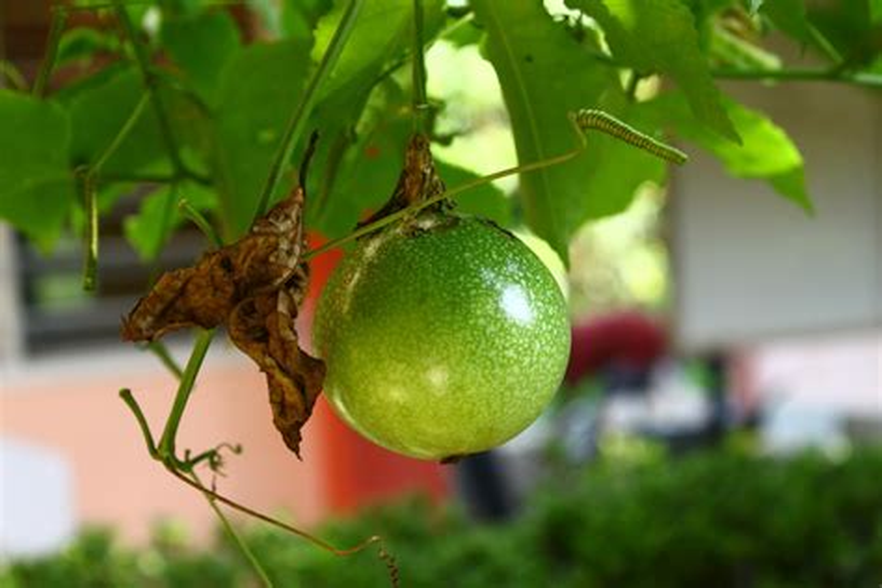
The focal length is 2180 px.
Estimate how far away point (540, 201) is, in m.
0.61
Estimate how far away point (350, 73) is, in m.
0.57
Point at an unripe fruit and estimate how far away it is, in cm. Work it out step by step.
Position in the image: (441, 337)
Opposite edges: (319, 354), (566, 317)
Span in the image = √((566 - 319)² + (354 - 317)²) = 250 px
True span ≈ 6.3 cm
Distance from the camera = focal length · true span / span in the image = 2180 · 6.3 / 250 = 54.9 cm
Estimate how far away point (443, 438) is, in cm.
55.3
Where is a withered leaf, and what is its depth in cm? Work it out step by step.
Position in the image: (248, 309)
Opposite edges: (216, 252), (298, 456)
Span in the image = √((298 - 216)² + (456 - 252)²) = 220 px
True span ≈ 5.3 cm
Distance from the camera = focal length · true span / span in the image = 2180 · 5.3 / 220 = 52.5 cm
